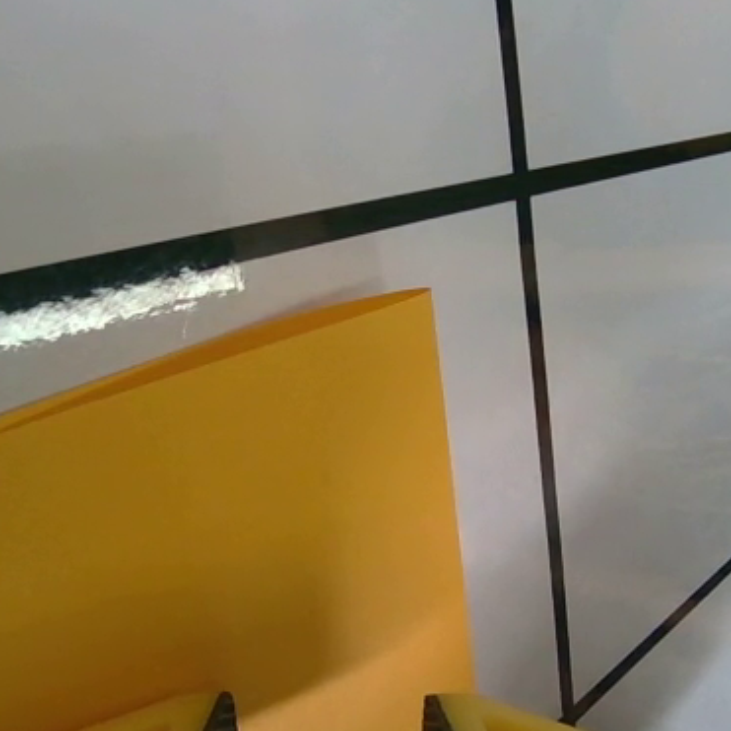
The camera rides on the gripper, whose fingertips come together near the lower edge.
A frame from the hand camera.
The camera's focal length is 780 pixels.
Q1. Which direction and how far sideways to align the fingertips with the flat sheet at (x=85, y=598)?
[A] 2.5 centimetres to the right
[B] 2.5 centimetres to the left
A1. [B] 2.5 centimetres to the left

